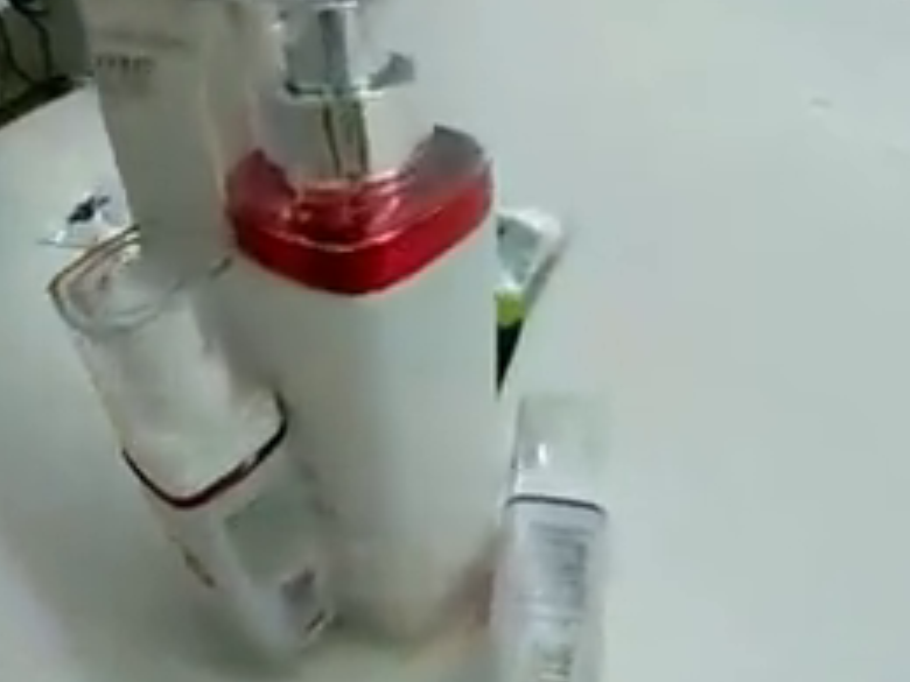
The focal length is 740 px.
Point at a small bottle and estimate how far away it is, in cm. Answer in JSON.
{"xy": [204, 431], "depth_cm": 12.3}
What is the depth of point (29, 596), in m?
0.208
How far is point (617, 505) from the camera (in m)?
0.219
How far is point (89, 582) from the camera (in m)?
0.211
